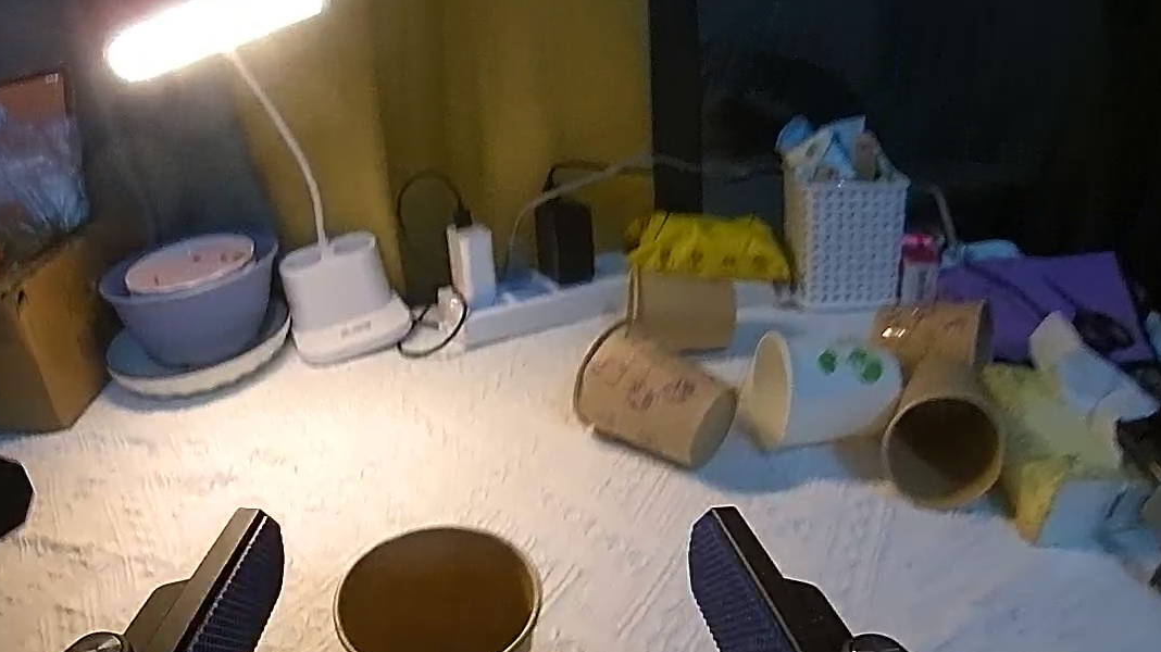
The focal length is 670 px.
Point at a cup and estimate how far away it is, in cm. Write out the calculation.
Pixel: (636, 392)
Endpoints: (582, 361), (722, 441)
Apparent size = sqrt((722 - 582)^2 + (441 - 361)^2) = 161 px
Actual size: about 9.7 cm
Distance from the camera = focal length * actual size / apparent size = 670 * 9.7 / 161 = 40.4 cm
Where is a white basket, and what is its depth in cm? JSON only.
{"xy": [841, 225], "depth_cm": 49.6}
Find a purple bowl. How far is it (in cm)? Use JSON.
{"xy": [208, 324], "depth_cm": 51.5}
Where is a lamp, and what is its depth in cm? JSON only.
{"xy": [346, 309], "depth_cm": 58.5}
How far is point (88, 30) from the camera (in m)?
0.518
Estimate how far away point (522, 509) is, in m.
0.375
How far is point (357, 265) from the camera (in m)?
0.579
